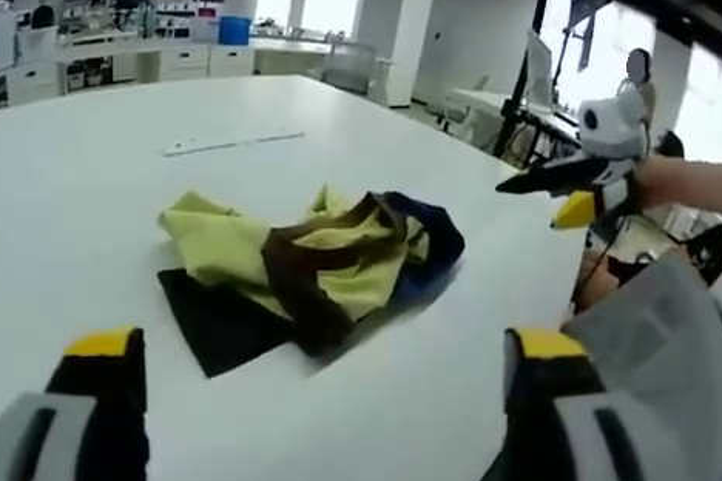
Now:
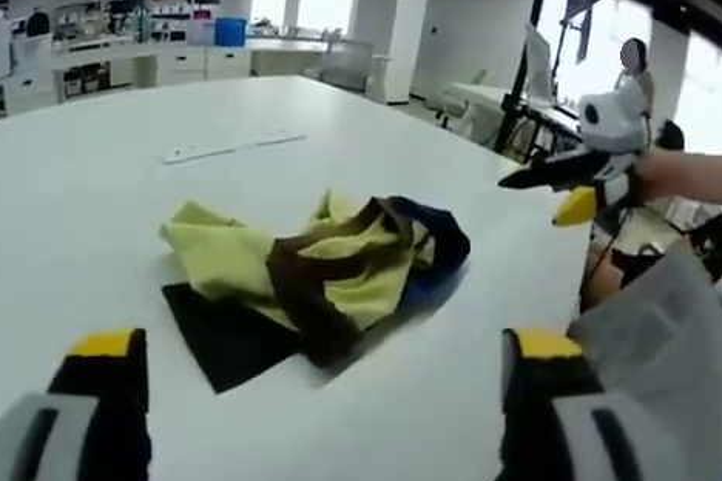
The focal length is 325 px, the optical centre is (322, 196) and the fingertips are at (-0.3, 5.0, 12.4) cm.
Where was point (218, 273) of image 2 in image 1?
[213, 260]
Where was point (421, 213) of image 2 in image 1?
[416, 209]
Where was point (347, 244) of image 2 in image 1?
[342, 235]
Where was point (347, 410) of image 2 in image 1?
[340, 402]
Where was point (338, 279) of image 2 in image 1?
[332, 269]
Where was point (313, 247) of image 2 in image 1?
[309, 237]
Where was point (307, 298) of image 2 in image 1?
[301, 288]
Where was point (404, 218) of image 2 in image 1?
[399, 213]
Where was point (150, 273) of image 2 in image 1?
[147, 261]
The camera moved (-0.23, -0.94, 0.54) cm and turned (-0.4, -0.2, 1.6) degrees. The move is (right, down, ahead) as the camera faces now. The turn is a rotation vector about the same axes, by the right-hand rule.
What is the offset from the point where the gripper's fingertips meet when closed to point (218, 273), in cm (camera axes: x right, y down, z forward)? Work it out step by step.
Same point in image 1: (213, 260)
Lens distortion: too large to triangulate
Depth by eye: about 25.8 cm
Right of the camera: about -8.8 cm
Down from the camera: about 6.5 cm
From the fingertips = (right, down, depth) - fingertips = (-8.8, 6.5, 25.8) - (-0.3, 5.0, 12.4) = (-8.5, 1.5, 13.4) cm
If I closed now, would that point be between the fingertips? no
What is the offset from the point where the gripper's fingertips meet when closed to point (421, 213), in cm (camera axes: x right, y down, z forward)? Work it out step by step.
Same point in image 1: (416, 209)
Lens distortion: small
Corrected for the turn = (416, 209) rotated by (0.4, 0.2, -1.6) degrees = (418, 204)
Shift in y = 204 - 213 = -9 px, too small to triangulate
Depth by eye: about 32.5 cm
Right of the camera: about 10.3 cm
Down from the camera: about 1.7 cm
From the fingertips = (right, down, depth) - fingertips = (10.3, 1.7, 32.5) - (-0.3, 5.0, 12.4) = (10.6, -3.3, 20.1) cm
If I closed now, would that point be between the fingertips? no
